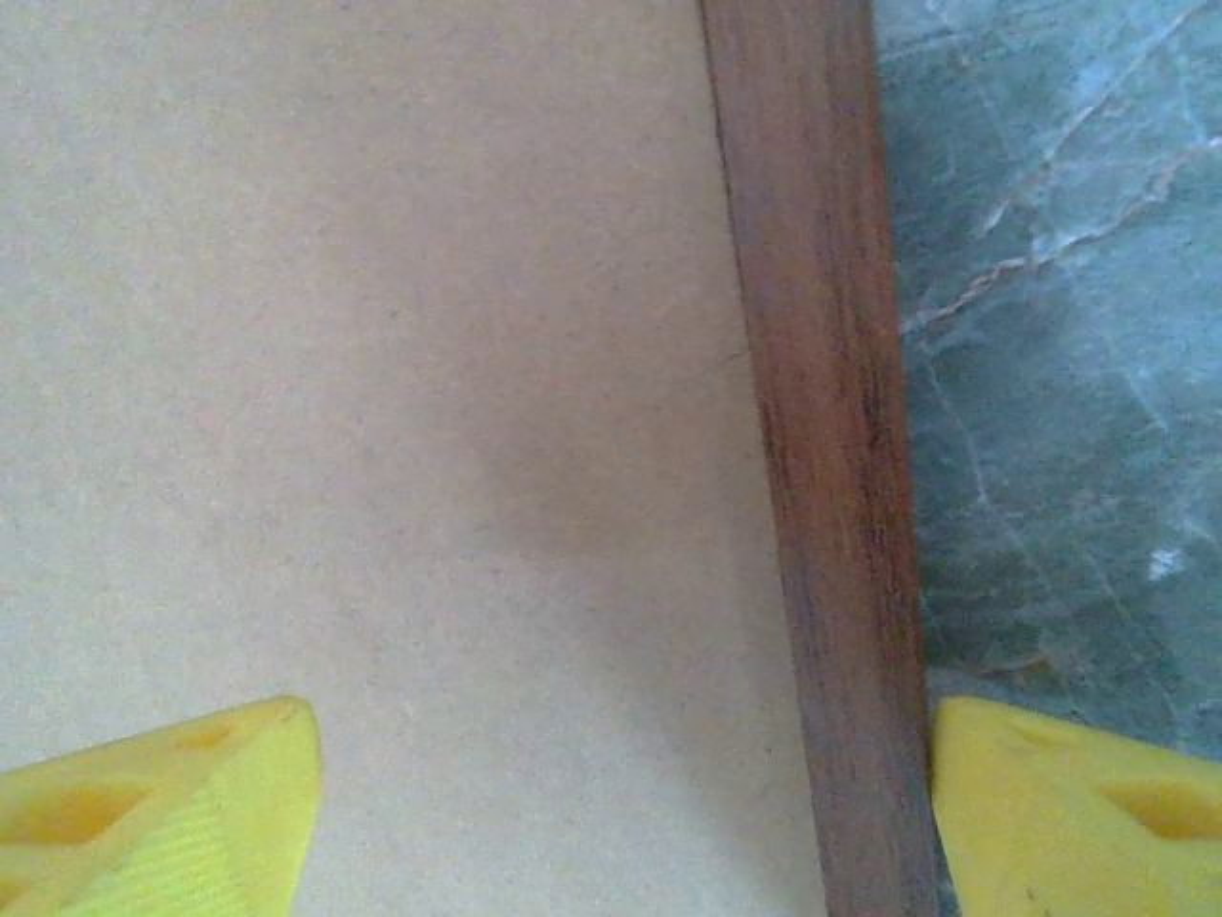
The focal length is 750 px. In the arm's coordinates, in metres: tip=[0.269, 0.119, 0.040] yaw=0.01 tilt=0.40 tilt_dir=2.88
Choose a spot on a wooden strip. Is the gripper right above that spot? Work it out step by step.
Wooden strip: at (795, 86)
Going straight down, the gripper lands at: (678, 634)
Offset right in the picture ≈ 0.012 m
Offset up in the picture ≈ 0.075 m
Picture right, in the arm's axes = (cos(yaw), sin(yaw)) = (cos(0.01), sin(0.01)) = (1.000, 0.010)
Picture up, in the arm's axes = (-sin(yaw), cos(yaw)) = (-0.010, 1.000)
Move = offset right × picture right + offset up × picture up = 0.012 × (1.000, 0.010) + 0.075 × (-0.010, 1.000) = (0.011, 0.075) m
Target = tip + move = (0.269, 0.119) + (0.011, 0.075) = (0.280, 0.194) m
Length of the move = √(0.011² + 0.075²) = 0.076 m
Lined up (within 0.02 m)? 0.076 ≥ 0.02, so no
